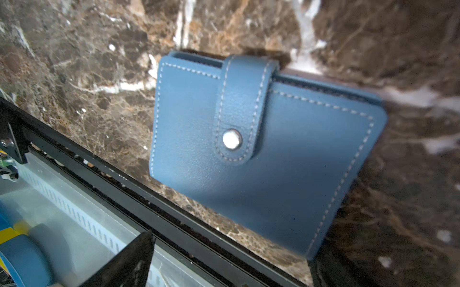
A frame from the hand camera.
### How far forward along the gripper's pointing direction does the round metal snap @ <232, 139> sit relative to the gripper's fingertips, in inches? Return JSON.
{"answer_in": 0.3}

